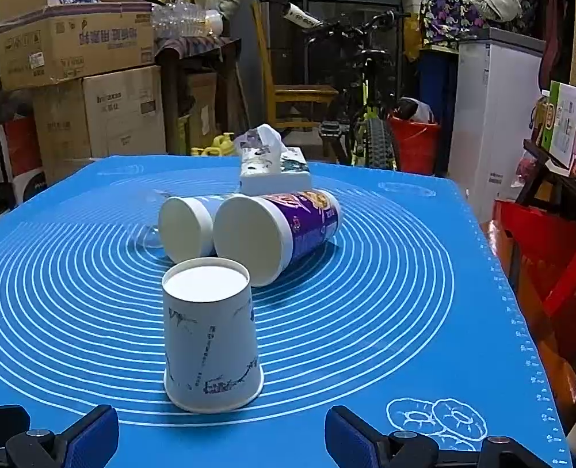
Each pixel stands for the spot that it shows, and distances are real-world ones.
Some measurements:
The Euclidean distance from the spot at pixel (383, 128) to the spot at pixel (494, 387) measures 82.5 centimetres.
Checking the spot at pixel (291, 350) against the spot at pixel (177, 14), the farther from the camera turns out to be the spot at pixel (177, 14).
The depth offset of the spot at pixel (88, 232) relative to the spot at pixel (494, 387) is 21.6 centimetres.
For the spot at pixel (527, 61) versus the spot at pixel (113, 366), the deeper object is the spot at pixel (527, 61).
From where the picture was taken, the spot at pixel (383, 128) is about 101.2 centimetres away.
